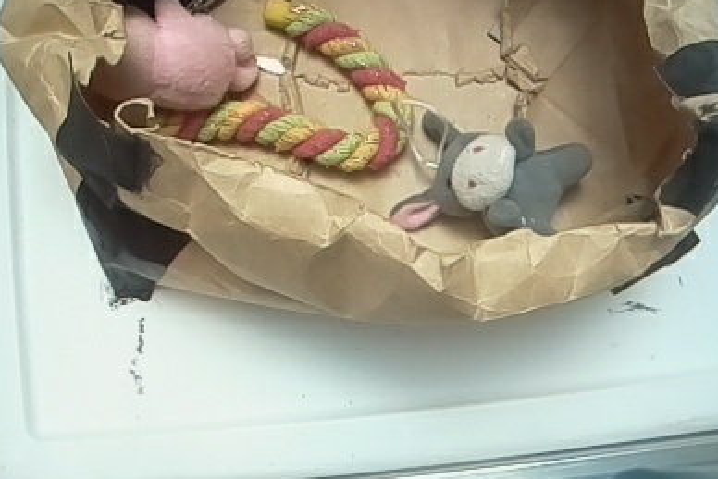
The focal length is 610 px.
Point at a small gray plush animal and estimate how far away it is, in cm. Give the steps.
Position in the image: (491, 174)
Opposite edges: (488, 227), (494, 133)
Span in the image = √((494 - 488)² + (227 - 133)²) = 94 px
Physical span ≈ 3.9 cm
Depth = focal length × physical span / span in the image = 610 × 3.9 / 94 = 25.3 cm
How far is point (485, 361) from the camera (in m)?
0.291
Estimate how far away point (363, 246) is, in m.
0.190
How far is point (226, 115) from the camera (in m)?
0.286
